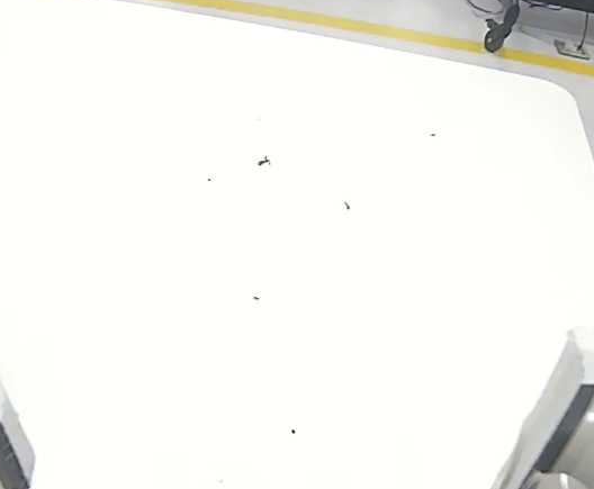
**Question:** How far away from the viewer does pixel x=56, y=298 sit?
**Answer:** The depth is 11.7in.

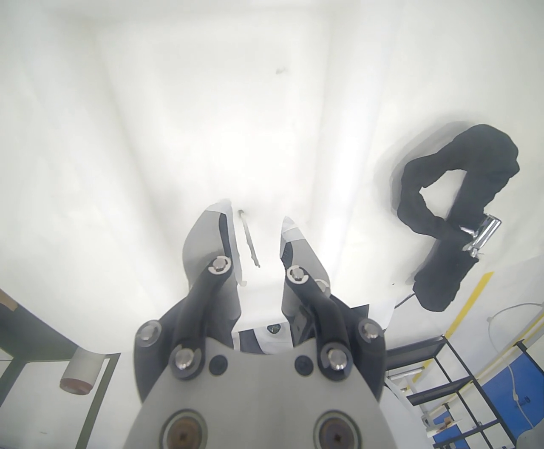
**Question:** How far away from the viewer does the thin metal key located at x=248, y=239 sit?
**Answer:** The depth is 6.8in.

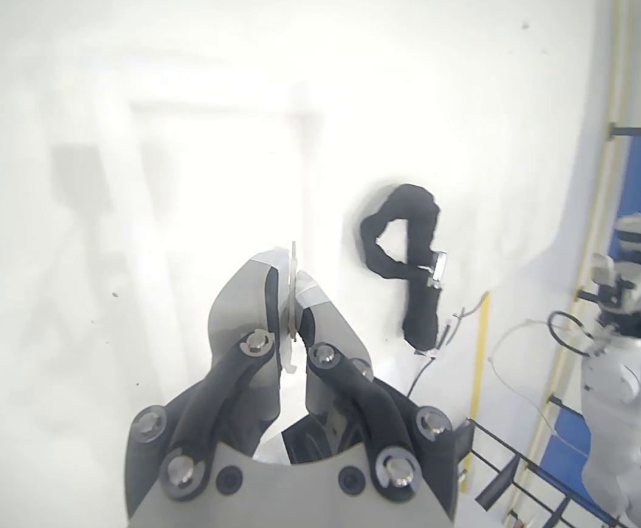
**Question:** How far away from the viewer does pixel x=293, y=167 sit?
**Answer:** The depth is 9.8in.

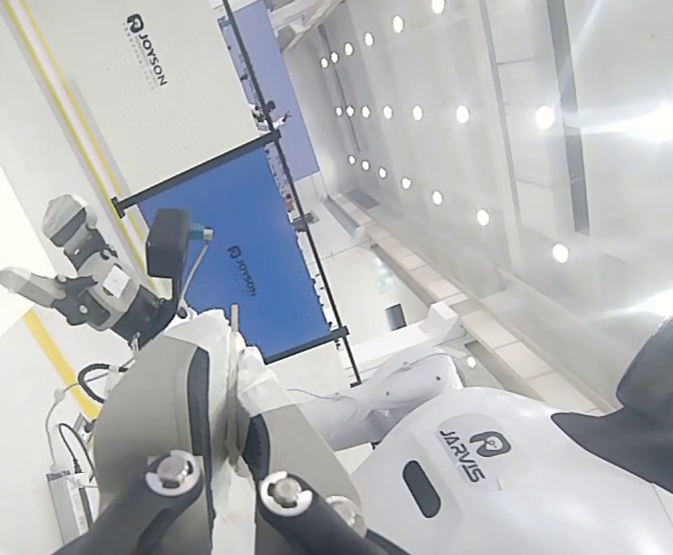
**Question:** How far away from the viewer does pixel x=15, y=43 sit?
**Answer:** The depth is 103.6in.

